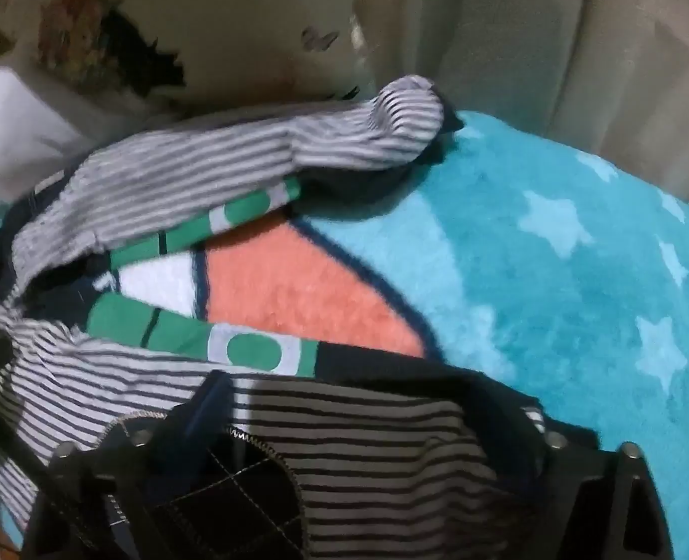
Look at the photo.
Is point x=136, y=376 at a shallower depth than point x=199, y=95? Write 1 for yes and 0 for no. 1
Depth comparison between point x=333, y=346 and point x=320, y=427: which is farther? It would be point x=333, y=346.
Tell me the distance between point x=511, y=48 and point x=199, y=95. About 279mm.
